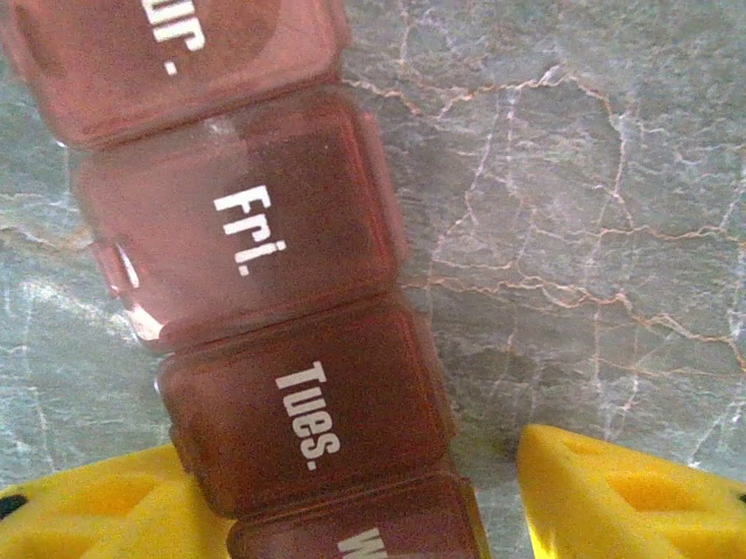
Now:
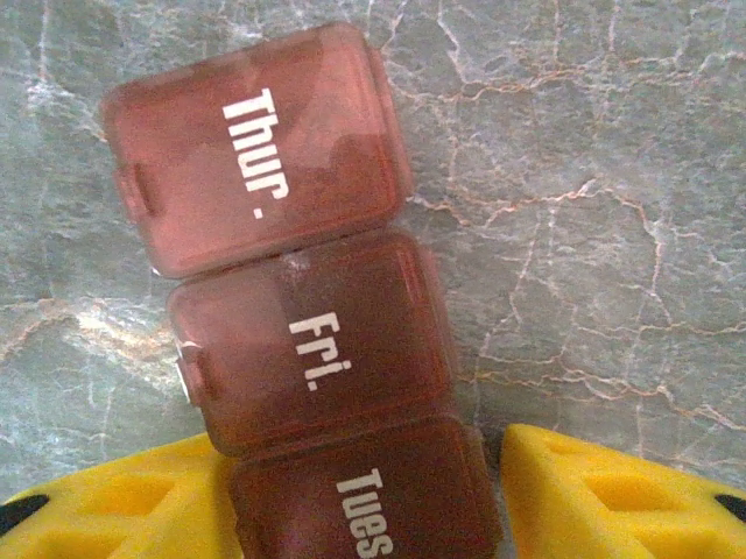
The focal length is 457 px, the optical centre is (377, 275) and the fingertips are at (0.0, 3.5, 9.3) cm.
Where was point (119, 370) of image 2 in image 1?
[39, 277]
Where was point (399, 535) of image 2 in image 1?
[345, 432]
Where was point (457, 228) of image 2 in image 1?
[408, 118]
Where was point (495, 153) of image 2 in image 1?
[451, 32]
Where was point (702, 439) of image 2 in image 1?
[658, 348]
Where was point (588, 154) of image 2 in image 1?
[552, 36]
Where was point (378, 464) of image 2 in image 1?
[320, 357]
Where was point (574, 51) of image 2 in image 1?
out of view
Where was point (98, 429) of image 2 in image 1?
[19, 341]
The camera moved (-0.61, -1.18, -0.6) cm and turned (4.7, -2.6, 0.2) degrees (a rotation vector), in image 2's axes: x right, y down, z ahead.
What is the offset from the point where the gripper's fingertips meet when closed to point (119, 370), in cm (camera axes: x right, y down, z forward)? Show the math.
Same point in image 1: (39, 277)
Lens distortion: small
With the camera's turn undone = (39, 277) rotated by (-4.7, 2.6, -0.2) degrees = (69, 315)
Shift in y = 315 - 370 = -55 px
Pixels from centre = 315 - 275 = 40 px
Depth = (focal length · move down - pixels from centre · move ahead) / shift = (457 · (-1.18) - 40 · (-0.6)) / (-55) = (-539.26 - (-24)) / (-55) = -515.26 / (-55) = 9.4 cm
Right of the camera = (x - centre x) · depth / focal length = (119 - 377) · 9.4 / 457 = -5.3 cm
Down from the camera = (y - centre y) · depth / focal length = (370 - 275) · 9.4 / 457 = 2.0 cm
Offset = (right, down, depth) - fingertips = (-5.3, 2.0, 9.4) - (0.0, 3.5, 9.3) = (-5.3, -1.5, 0.1) cm
Between the fingers? no
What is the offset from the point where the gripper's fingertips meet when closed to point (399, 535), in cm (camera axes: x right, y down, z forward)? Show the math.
Same point in image 1: (345, 432)
Lens distortion: small
With the camera's turn undone = (345, 432) rotated by (-4.7, 2.6, -0.2) degrees = (366, 475)
Shift in y = 475 - 535 = -60 px
Pixels from centre = 475 - 275 = 200 px
Depth = (focal length · move down - pixels from centre · move ahead) / shift = (457 · (-1.18) - 200 · (-0.6)) / (-60) = (-539.26 - (-120)) / (-60) = -419.26 / (-60) = 7.0 cm
Right of the camera = (x - centre x) · depth / focal length = (399 - 377) · 7.0 / 457 = 0.3 cm
Down from the camera = (y - centre y) · depth / focal length = (535 - 275) · 7.0 / 457 = 4.0 cm
Offset = (right, down, depth) - fingertips = (0.3, 4.0, 7.0) - (0.0, 3.5, 9.3) = (0.3, 0.5, -2.3) cm
Between the fingers? yes
